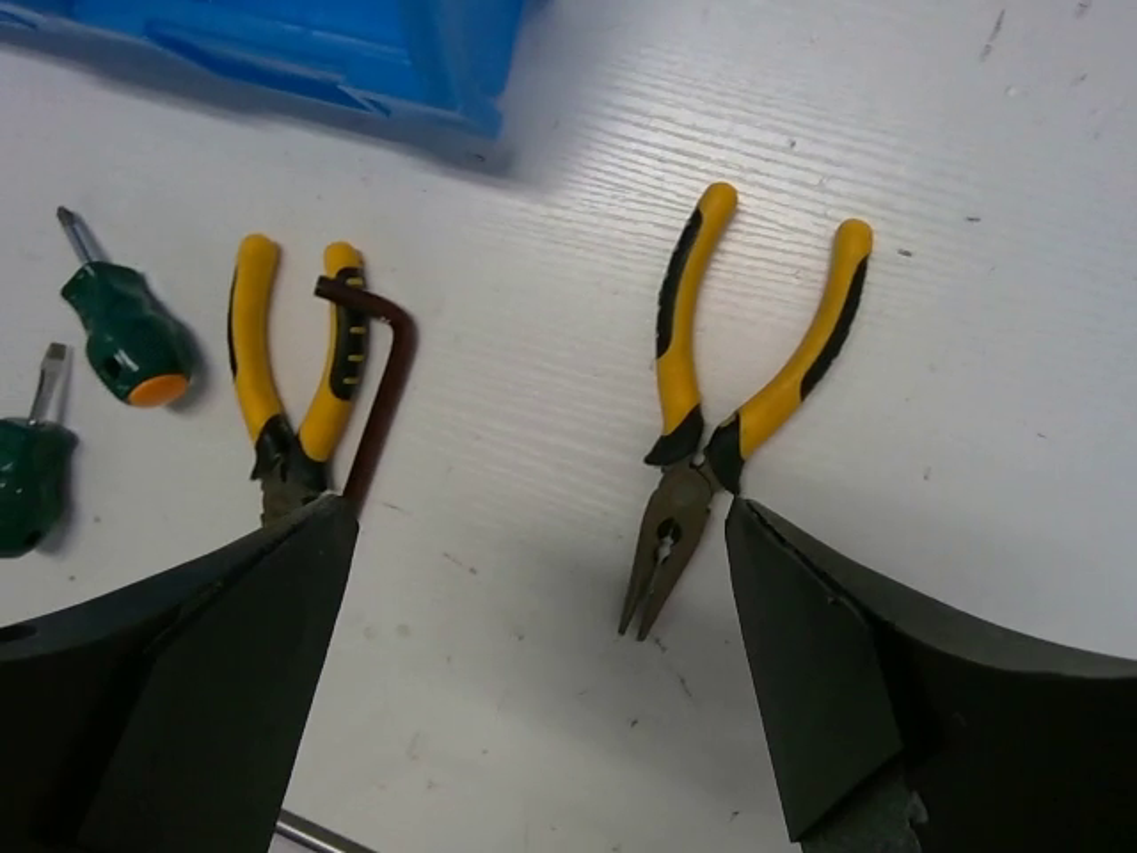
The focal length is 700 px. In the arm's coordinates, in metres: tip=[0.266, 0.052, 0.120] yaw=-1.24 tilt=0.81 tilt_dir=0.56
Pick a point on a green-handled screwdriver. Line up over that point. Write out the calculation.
Green-handled screwdriver: at (139, 350)
Spot straight below the gripper: (621, 452)
Error right in the image ≈ -0.182 m
Error up in the image ≈ 0.036 m
Image right, in the arm's axes = (cos(yaw), sin(yaw)) = (cos(-1.24), sin(-1.24)) = (0.325, -0.946)
Image up, in the arm's axes = (-sin(yaw), cos(yaw)) = (0.946, 0.325)
Move = error right × image right + error up × image up = -0.182 × (0.325, -0.946) + 0.036 × (0.946, 0.325) = (-0.025, 0.184) m
New position = tip + move = (0.266, 0.052) + (-0.025, 0.184) = (0.241, 0.236) m
Distance to move = √((-0.025)² + 0.184²) = 0.186 m
Already lined up (within 0.02 m)? 0.186 ≥ 0.02, so no
